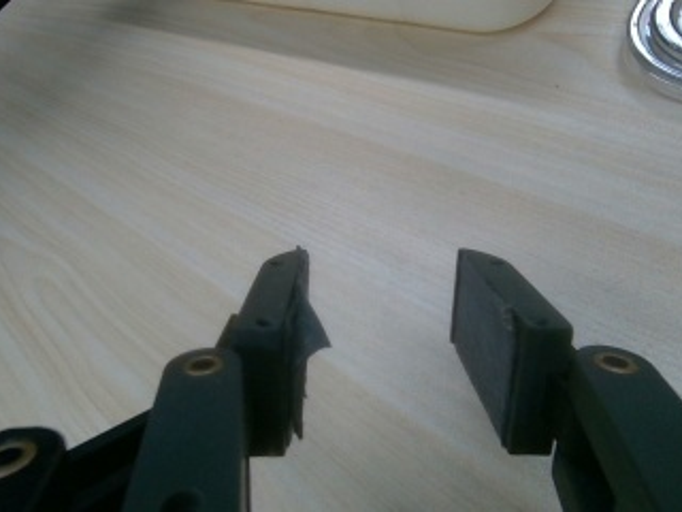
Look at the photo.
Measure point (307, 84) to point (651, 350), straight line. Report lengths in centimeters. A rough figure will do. About 17 centimeters apart.
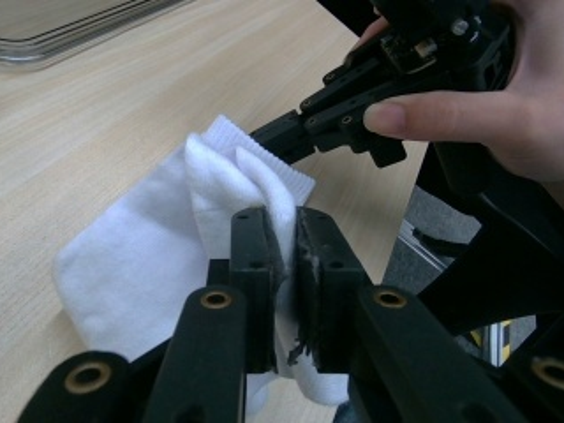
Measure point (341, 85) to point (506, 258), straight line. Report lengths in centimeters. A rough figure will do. About 25 centimeters apart.
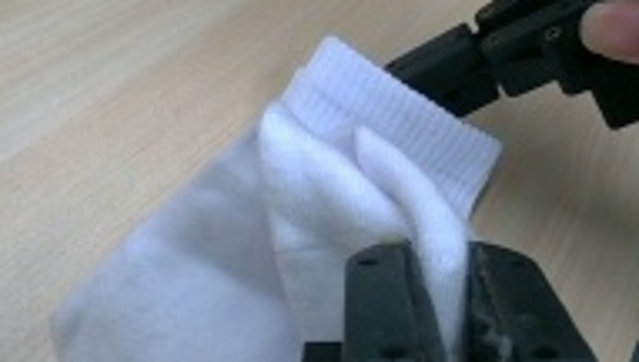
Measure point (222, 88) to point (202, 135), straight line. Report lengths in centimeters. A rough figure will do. About 2 centimeters apart.
